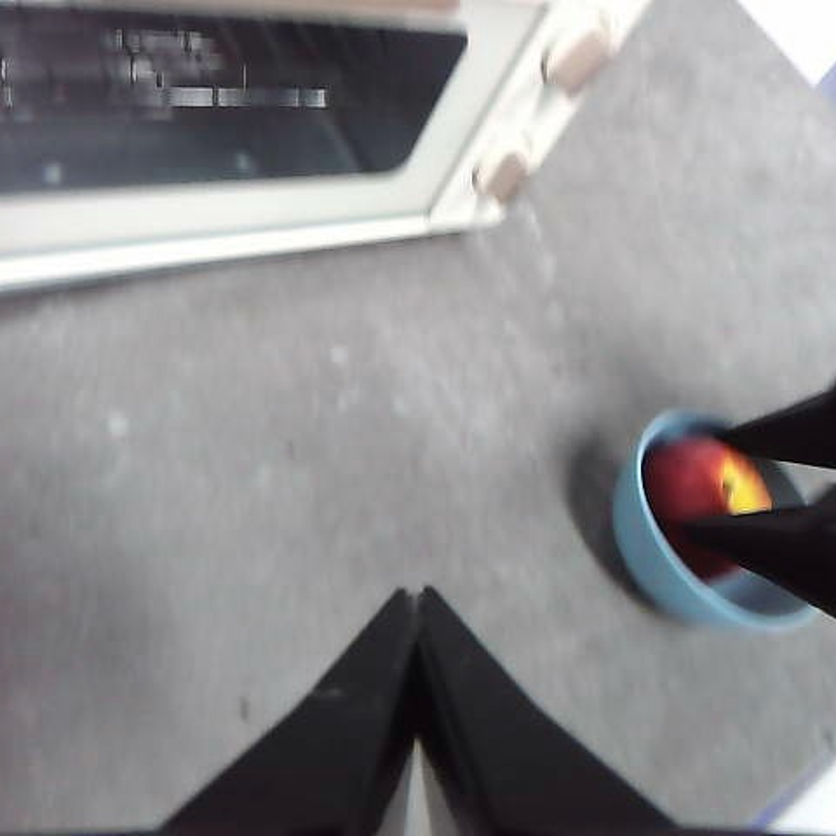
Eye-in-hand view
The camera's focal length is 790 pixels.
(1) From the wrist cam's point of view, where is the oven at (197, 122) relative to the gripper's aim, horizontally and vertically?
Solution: Left: 93 mm, up: 71 mm
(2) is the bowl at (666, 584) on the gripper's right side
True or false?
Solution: True
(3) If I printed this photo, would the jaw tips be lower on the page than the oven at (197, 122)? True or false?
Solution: True
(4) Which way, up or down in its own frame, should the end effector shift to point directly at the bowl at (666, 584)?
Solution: Down
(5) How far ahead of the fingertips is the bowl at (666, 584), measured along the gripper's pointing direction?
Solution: Approx. 241 mm
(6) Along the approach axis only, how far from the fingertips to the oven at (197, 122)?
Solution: Approx. 250 mm
